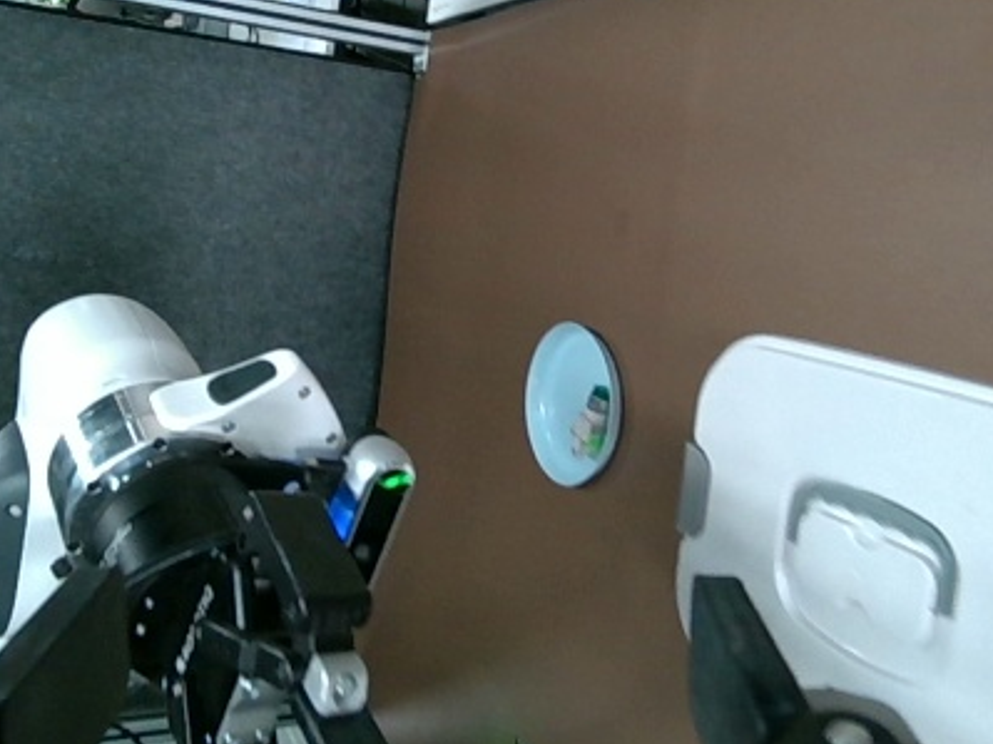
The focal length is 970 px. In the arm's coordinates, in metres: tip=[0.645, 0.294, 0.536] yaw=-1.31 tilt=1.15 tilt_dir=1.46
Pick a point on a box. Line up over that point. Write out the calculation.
Box: at (974, 553)
Where the gripper would land: right of the image
Error right in the image ≈ -0.187 m
Error up in the image ≈ -0.028 m
Image right, in the arm's axes = (cos(yaw), sin(yaw)) = (cos(-1.31), sin(-1.31)) = (0.258, -0.966)
Image up, in the arm's axes = (-sin(yaw), cos(yaw)) = (0.966, 0.258)
Move = error right * image right + error up * image up = -0.187 * (0.258, -0.966) + (-0.028) * (0.966, 0.258) = (-0.075, 0.173) m
Goal = tip + move = (0.645, 0.294) + (-0.075, 0.173) = (0.570, 0.467) m
Length of the move = sqrt((-0.075)^2 + 0.173^2) = 0.189 m
Lined up before the move (within 0.02 m)? 0.189 >= 0.02, so no
